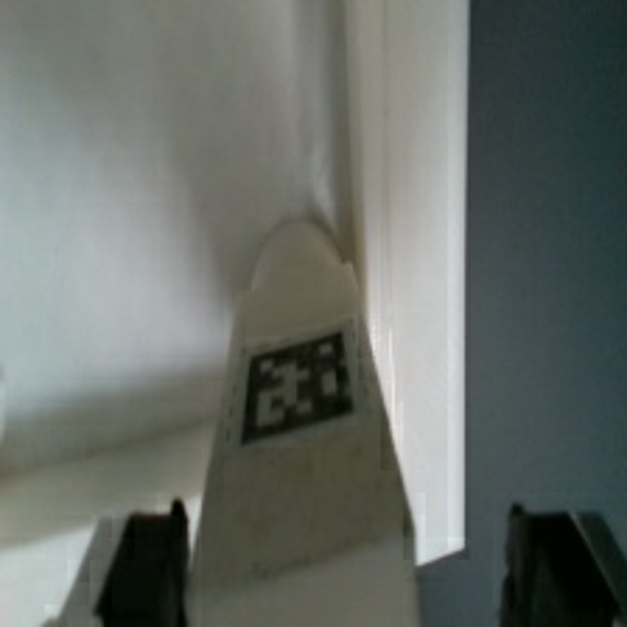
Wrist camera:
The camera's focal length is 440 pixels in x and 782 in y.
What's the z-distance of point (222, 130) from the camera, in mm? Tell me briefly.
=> Along the camera's viewing axis, point (222, 130) is 135 mm out.
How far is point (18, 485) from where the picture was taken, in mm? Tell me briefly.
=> The z-distance from the camera to point (18, 485) is 146 mm.
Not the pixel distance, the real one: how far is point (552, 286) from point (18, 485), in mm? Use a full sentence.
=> The direct distance between point (552, 286) and point (18, 485) works out to 185 mm.
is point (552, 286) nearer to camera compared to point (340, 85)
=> No
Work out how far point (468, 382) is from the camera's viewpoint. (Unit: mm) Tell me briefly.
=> In camera coordinates, point (468, 382) has a depth of 161 mm.
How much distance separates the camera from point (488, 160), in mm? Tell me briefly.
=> The z-distance from the camera to point (488, 160) is 145 mm.
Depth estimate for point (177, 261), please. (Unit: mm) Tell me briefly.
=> Point (177, 261) appears at a camera distance of 142 mm.
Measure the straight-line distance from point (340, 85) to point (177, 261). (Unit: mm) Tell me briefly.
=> Point (340, 85) and point (177, 261) sit about 60 mm from each other.
